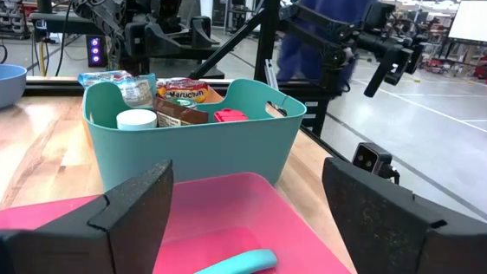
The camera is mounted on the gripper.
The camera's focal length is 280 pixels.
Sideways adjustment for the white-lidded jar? 10.9 cm left.
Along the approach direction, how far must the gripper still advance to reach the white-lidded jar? 20.1 cm.
